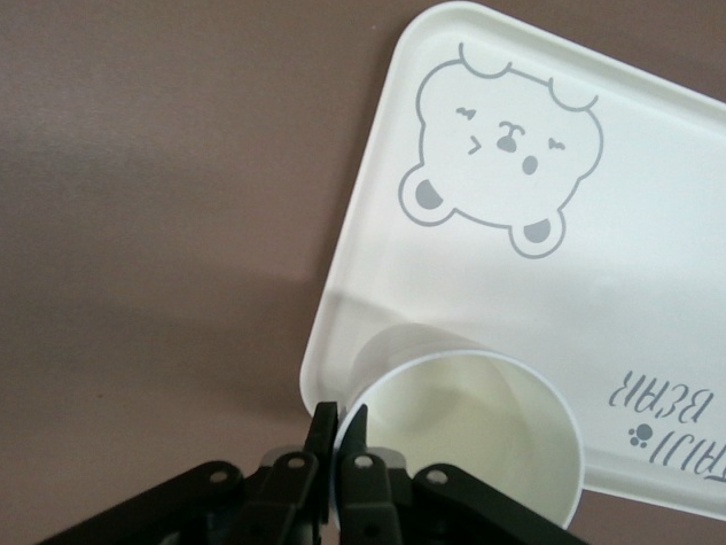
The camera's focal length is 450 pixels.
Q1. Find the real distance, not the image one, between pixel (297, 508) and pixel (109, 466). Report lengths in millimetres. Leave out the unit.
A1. 190

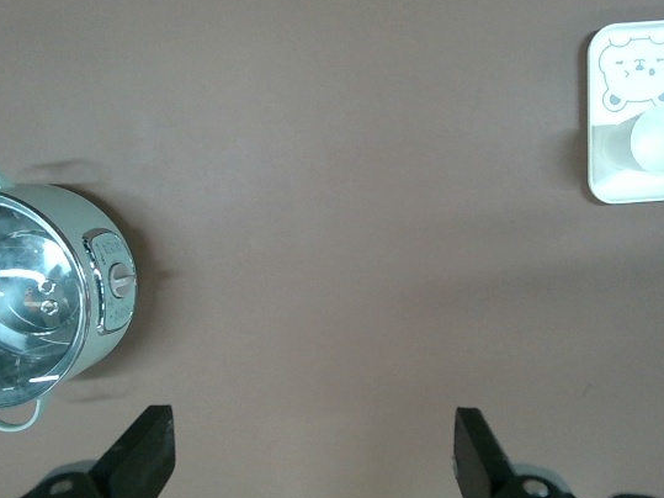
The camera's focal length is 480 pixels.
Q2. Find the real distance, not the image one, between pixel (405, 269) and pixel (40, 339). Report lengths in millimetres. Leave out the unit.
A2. 462

